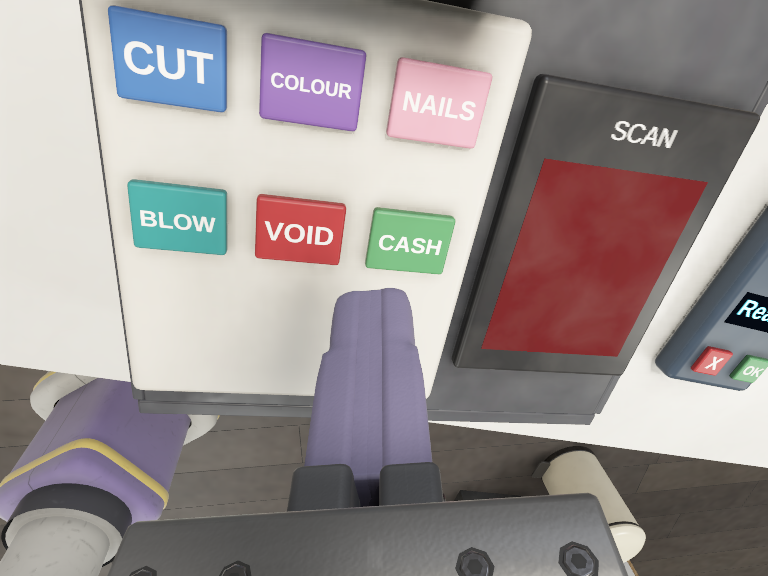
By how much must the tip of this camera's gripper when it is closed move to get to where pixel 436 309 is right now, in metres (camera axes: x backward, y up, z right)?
(-0.146, -0.006, 0.034)

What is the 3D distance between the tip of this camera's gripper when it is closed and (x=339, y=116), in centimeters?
11.5

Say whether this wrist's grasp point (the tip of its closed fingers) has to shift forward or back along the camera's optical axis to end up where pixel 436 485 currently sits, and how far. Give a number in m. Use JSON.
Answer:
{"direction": "back", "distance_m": 0.053}

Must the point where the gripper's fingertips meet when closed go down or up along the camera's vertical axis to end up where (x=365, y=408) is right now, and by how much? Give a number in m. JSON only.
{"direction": "down", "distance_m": 0.018}

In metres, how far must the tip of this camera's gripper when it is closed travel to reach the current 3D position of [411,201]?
0.122

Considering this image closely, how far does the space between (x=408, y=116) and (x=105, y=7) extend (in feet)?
0.424

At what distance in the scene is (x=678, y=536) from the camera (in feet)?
7.917

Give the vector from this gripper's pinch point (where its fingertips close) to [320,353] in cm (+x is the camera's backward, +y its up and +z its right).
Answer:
(-15.2, -3.3, -3.6)

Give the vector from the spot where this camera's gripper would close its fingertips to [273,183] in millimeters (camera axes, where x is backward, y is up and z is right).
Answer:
(-96, 58, -52)

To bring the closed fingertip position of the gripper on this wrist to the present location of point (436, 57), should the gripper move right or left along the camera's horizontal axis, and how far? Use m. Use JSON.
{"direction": "right", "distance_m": 0.026}

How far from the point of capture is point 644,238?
284mm

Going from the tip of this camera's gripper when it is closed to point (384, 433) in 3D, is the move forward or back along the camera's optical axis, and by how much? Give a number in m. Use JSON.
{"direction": "back", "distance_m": 0.043}

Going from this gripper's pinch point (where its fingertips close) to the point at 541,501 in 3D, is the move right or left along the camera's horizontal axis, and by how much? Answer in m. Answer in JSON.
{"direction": "right", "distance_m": 0.025}

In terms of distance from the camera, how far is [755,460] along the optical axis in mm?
621

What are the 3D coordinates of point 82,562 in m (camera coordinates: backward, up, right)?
(-0.471, -0.282, -0.309)

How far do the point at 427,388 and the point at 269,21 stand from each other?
22.7 centimetres

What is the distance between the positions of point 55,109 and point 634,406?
24.22 inches

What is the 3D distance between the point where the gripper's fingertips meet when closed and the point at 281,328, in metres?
0.152

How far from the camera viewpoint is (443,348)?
0.325 metres

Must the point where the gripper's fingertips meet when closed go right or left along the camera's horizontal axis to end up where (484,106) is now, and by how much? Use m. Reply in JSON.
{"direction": "right", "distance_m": 0.049}
